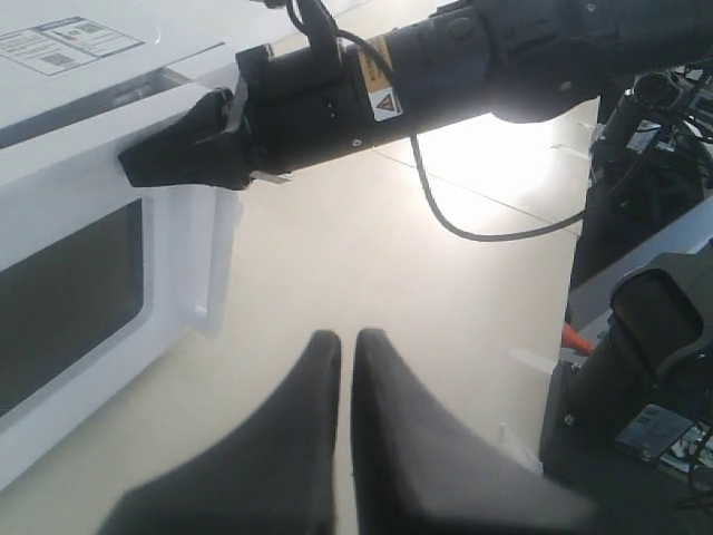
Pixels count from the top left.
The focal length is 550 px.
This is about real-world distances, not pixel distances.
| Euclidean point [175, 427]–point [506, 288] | 17 in |
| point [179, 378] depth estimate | 20 in |
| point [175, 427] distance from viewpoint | 18 in |
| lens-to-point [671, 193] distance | 45 in |
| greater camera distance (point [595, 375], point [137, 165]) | Point [595, 375] |
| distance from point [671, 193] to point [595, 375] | 32 in |
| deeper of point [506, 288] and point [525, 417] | Point [506, 288] |
